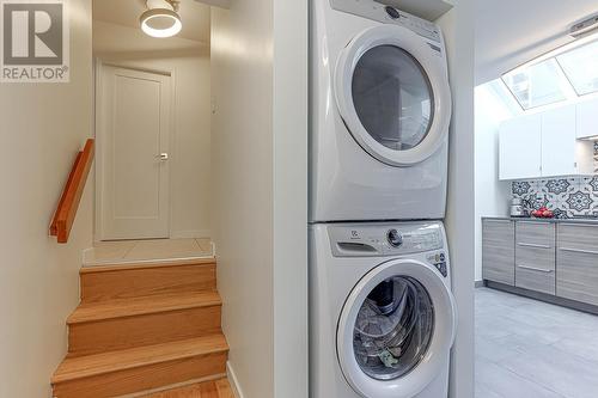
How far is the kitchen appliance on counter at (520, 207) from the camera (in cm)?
391.4
